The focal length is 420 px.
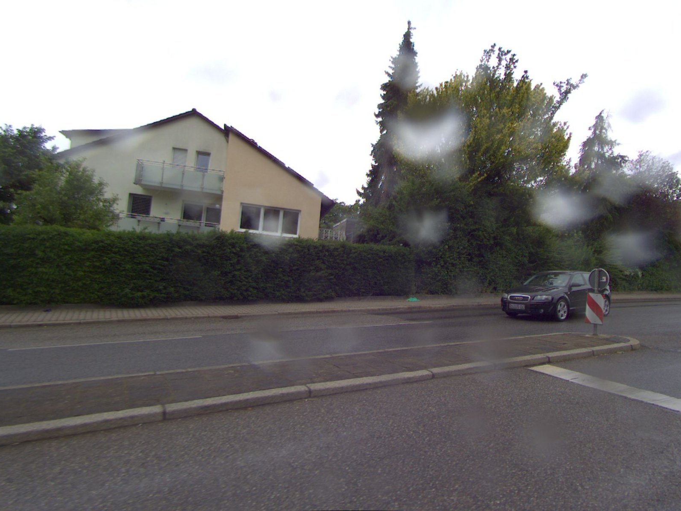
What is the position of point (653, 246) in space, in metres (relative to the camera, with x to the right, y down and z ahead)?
(21.60, -0.59, 28.23)

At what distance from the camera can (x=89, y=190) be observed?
14.2 metres

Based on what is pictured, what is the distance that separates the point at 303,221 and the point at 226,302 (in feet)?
34.0

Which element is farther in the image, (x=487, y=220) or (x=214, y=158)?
(x=214, y=158)

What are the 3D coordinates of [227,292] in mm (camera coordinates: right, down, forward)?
(-3714, 1170, 13870)

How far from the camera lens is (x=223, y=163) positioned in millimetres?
22673

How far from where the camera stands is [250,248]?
14185mm

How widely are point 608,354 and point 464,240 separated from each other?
11379 mm

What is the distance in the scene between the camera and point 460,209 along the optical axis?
19.0 m

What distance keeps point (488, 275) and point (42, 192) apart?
18103 millimetres

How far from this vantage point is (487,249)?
2018cm

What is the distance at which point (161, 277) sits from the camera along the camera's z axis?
12956 mm

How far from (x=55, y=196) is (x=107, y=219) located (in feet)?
6.63

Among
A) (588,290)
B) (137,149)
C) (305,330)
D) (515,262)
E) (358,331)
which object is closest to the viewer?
(588,290)

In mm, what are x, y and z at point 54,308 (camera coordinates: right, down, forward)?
(-7457, 1345, 11208)

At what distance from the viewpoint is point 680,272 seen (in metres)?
29.3

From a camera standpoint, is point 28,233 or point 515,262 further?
point 515,262

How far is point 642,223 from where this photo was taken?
26.0m

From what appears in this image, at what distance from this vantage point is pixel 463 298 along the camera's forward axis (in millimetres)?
17079

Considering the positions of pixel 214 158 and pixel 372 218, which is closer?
pixel 372 218

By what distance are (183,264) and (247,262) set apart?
201 cm

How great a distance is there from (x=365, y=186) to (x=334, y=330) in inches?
516

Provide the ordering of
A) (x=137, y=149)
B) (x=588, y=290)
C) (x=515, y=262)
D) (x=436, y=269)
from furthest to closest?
(x=137, y=149) → (x=515, y=262) → (x=436, y=269) → (x=588, y=290)
